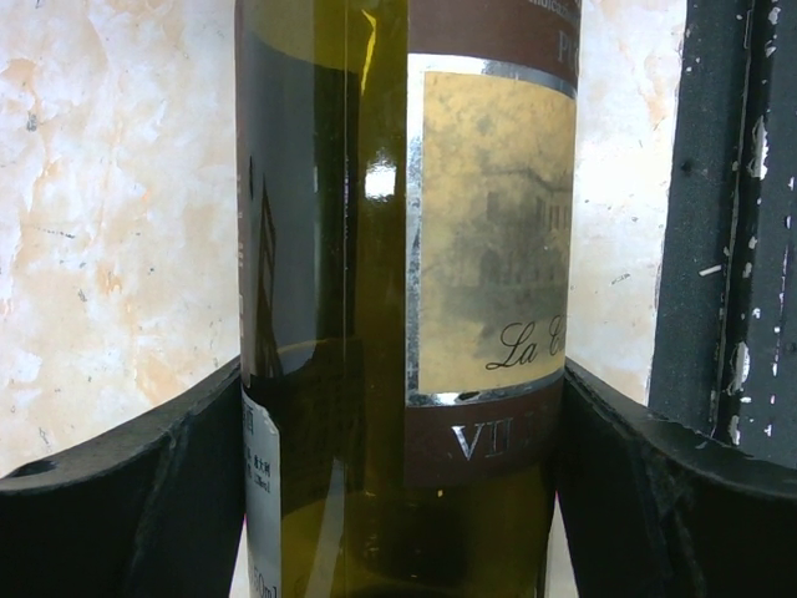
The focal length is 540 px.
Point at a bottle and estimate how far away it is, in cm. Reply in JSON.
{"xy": [405, 105], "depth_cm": 8.8}
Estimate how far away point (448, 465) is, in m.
0.096
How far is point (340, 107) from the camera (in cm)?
8.9
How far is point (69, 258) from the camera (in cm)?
22.8
